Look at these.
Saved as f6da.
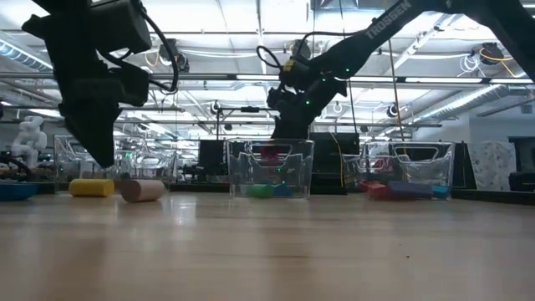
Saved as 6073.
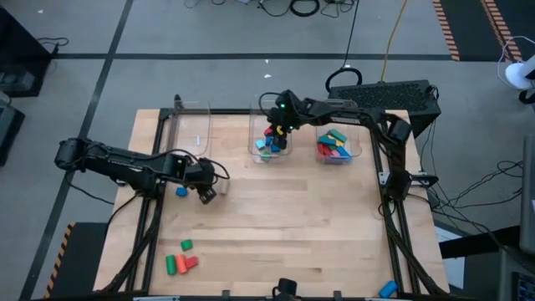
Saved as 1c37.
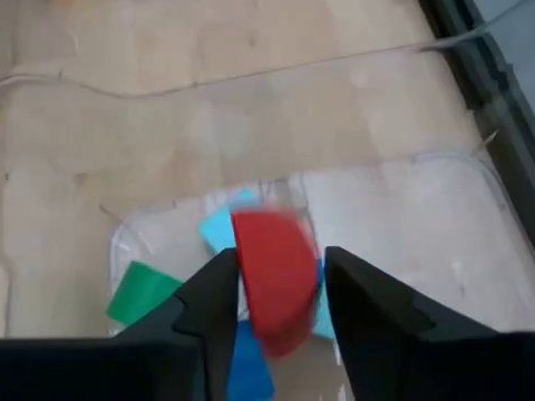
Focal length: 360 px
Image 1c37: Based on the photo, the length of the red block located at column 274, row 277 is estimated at 4.1 centimeters.
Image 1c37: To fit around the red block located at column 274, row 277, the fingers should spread 2.0 centimeters.
